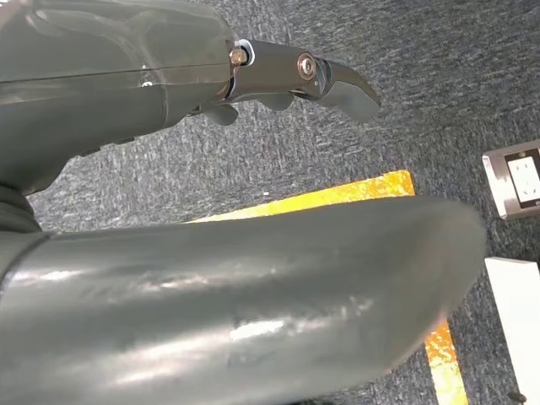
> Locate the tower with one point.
No tower in view.
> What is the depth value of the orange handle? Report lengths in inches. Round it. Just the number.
Not found.
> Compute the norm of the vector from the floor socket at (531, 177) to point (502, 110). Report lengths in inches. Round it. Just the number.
5
